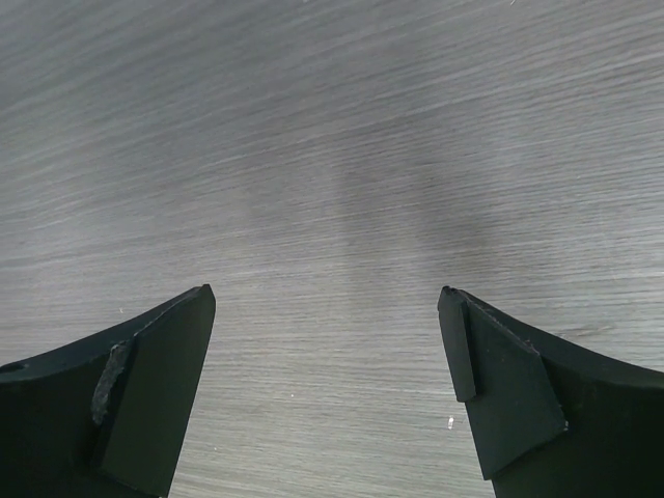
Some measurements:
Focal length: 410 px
(1) From the camera, how far is the point at (274,153)? Report lengths in inches.
Solution: 11.0
(2) I'm wondering how far the point at (79,468) is from the point at (625,352). Report lengths in inches.
Solution: 9.4
(3) How far does the point at (333,413) lie from the point of view of this shot? Report lengths in inches.
Solution: 11.0
(4) How far is the point at (572,275) away from the point at (344,20)? Report lengths in inches.
Solution: 7.8
(5) How far does the point at (20,429) lie from the point of view of this shot? Report lengths in inches.
Solution: 2.4
(6) Tell me the distance from the viewpoint to the point at (625,352). Report lengths in inches.
Solution: 8.2
